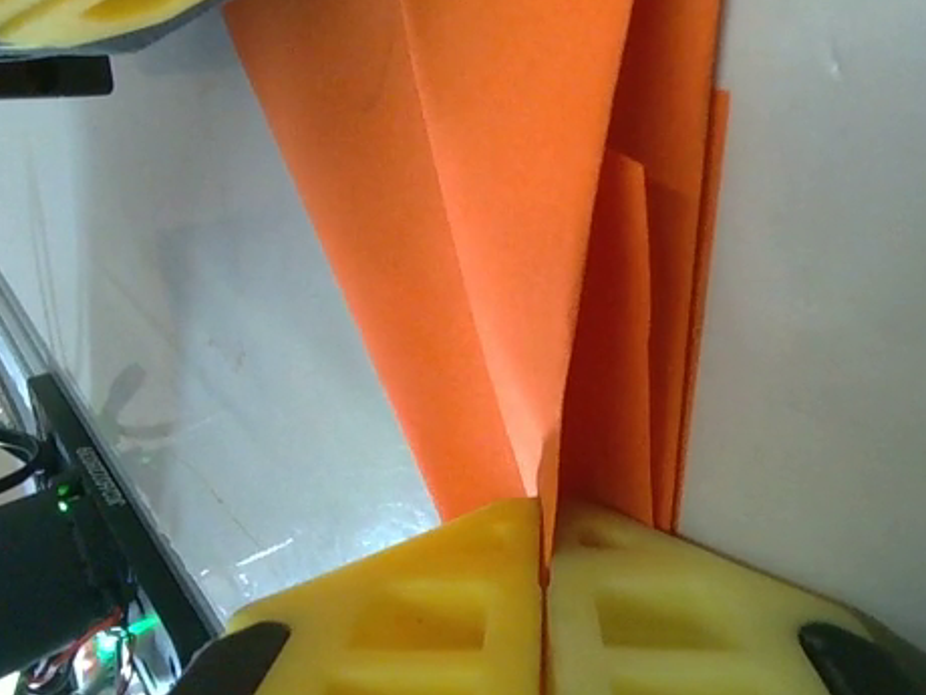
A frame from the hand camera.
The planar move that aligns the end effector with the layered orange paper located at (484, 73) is 1 centimetre to the left and 5 centimetres up.
